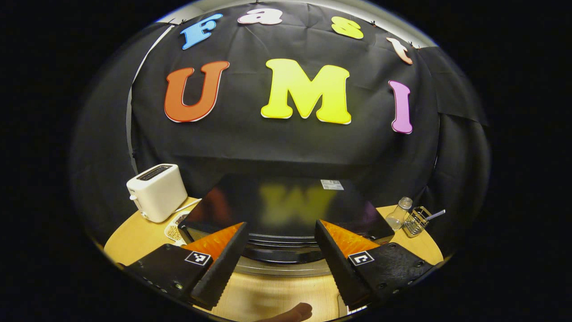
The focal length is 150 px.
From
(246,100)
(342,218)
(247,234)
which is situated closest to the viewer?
(247,234)

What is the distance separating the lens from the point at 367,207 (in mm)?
204

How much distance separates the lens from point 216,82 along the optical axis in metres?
0.41

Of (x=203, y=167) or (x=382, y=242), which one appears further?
(x=203, y=167)

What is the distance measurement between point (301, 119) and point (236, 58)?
395 millimetres

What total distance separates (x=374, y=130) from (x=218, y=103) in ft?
1.97

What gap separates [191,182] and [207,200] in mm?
378

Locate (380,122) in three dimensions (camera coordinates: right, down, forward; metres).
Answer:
(0.379, -0.176, 0.468)

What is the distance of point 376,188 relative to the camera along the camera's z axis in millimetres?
543

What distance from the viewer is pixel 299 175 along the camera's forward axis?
0.50 metres

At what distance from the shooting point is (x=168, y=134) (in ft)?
1.41

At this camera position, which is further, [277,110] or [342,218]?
[277,110]

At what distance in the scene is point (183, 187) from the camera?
42.7 centimetres

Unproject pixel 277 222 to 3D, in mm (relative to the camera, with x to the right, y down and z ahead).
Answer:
(-12, 91, 171)

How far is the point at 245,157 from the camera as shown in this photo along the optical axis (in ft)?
1.57

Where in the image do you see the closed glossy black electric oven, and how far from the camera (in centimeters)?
(286, 204), 21.6 centimeters

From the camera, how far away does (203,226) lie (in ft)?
0.47

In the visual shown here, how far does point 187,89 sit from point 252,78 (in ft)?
0.90
